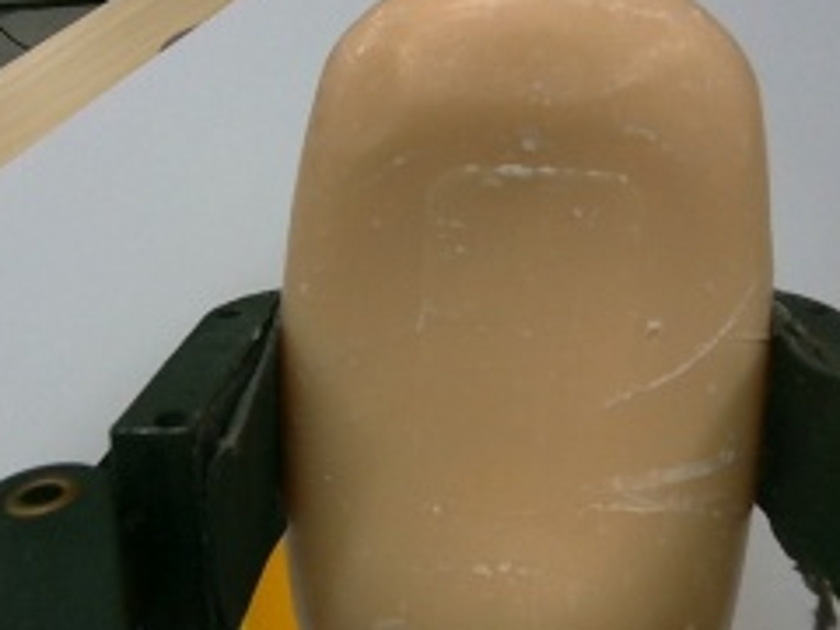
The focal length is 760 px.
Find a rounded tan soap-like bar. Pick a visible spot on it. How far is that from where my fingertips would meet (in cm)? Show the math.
Where the fingertips would meet: at (516, 337), depth ≈ 11.4 cm
Rounded tan soap-like bar: at (526, 288), depth ≈ 7.9 cm
Ahead = object depth − fingertip depth = 7.9 − 11.4 = -3.5 cm
Right of the fingertips ≈ -0.2 cm
Down from the fingertips ≈ -0.7 cm
Total distance = √(ahead² + right² + down²) = √((-3.5)² + (-0.2)² + (-0.7)²) = 3.6 cm
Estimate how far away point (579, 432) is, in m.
0.080
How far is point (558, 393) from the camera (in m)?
0.080
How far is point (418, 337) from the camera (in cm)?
8.0
